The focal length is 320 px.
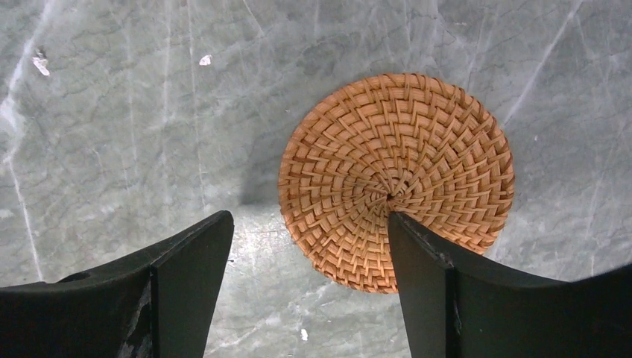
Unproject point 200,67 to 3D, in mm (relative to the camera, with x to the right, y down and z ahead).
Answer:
(-54, -49, 142)

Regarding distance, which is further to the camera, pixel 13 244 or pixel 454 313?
pixel 13 244

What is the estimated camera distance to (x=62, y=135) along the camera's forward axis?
0.512 ft

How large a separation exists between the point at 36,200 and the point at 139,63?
0.096 metres

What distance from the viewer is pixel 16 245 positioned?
0.583ft

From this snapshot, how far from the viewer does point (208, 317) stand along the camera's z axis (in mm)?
119

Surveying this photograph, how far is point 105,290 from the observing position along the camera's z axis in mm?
64

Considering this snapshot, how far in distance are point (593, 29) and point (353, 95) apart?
0.099m

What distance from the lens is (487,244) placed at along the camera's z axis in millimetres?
153

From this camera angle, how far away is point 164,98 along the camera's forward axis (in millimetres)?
147

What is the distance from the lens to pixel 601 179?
5.79 inches

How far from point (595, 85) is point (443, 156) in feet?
0.225

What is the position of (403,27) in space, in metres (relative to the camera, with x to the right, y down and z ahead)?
(0.034, -0.062, 0.133)

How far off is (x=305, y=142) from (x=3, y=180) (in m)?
0.160

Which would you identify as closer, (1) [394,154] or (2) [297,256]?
(1) [394,154]

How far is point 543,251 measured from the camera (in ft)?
0.525

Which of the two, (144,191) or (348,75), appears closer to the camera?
(348,75)

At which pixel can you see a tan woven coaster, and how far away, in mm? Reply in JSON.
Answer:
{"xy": [396, 179], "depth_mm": 148}
